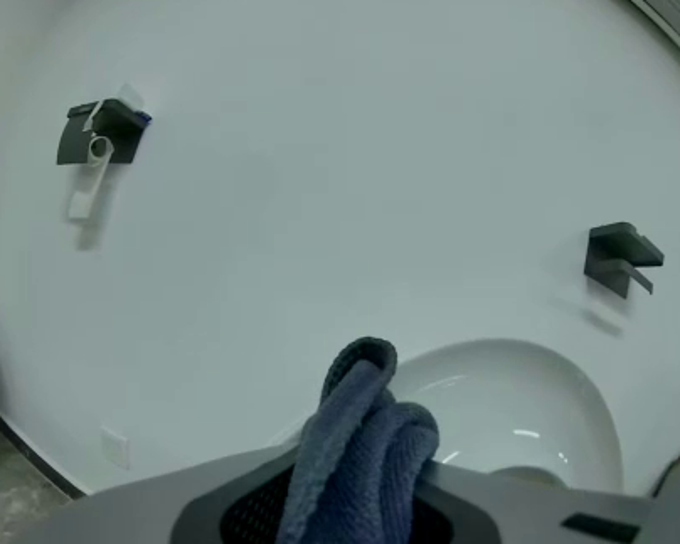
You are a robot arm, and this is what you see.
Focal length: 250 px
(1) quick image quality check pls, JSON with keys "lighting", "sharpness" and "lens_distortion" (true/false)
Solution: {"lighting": "even, with a cool greenish tint and a few bright reflections", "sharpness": "slightly soft", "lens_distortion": true}
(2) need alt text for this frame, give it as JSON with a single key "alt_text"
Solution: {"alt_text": "Wrist camera view of a folded blue cloth at the gripper, in front of a pale wall with two dark holders and a glossy white rounded fixture."}
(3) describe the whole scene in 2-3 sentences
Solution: A bunched blue cloth sits at the gripper at the bottom of the view, with a shiny white rounded fixture just behind it. Two dark grey holders are mounted on the plain pale wall, and the left one has a paper roll with a strip hanging down. A bit of grey floor shows in the lower left corner.
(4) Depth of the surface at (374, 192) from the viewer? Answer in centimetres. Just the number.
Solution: 42.1
